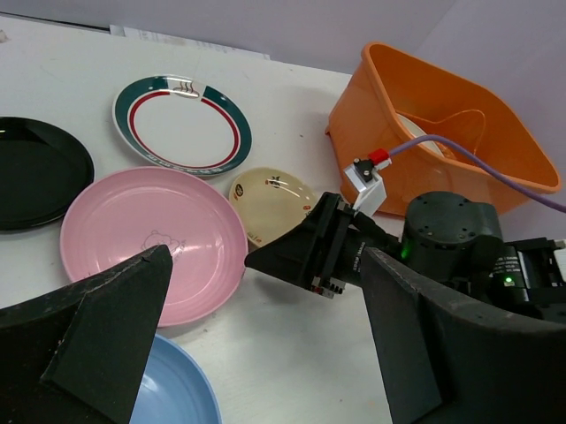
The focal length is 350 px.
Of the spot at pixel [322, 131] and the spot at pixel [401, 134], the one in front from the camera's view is the spot at pixel [401, 134].
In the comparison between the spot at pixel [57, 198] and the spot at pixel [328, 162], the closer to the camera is the spot at pixel [57, 198].
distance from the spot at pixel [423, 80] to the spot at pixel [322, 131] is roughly 21.8cm
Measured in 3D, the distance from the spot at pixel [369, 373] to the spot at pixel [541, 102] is 65.2cm.
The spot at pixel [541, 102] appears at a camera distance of 69.1cm.
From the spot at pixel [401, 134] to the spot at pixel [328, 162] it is 18.7cm.
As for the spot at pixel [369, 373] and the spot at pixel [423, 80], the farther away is the spot at pixel [423, 80].
